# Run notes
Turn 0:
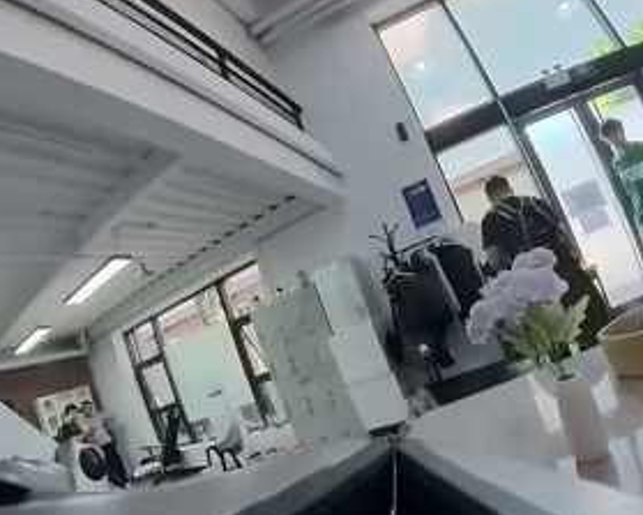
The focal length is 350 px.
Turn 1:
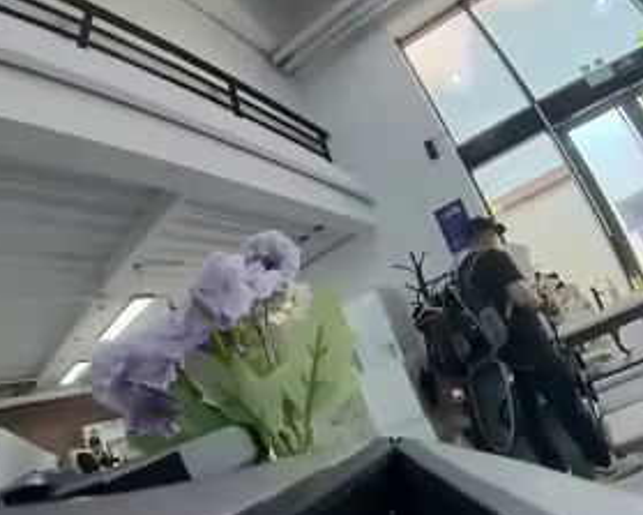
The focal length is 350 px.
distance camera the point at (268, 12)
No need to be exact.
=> 14 feet
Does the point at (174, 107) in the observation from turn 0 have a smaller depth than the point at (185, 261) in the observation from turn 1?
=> yes
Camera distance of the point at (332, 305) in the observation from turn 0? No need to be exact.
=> 12 feet
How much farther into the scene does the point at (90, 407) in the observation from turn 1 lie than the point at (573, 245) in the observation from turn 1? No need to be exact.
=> 9 feet
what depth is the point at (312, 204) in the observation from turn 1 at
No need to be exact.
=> 10 feet
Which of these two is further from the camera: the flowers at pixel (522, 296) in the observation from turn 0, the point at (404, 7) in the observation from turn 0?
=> the point at (404, 7) in the observation from turn 0
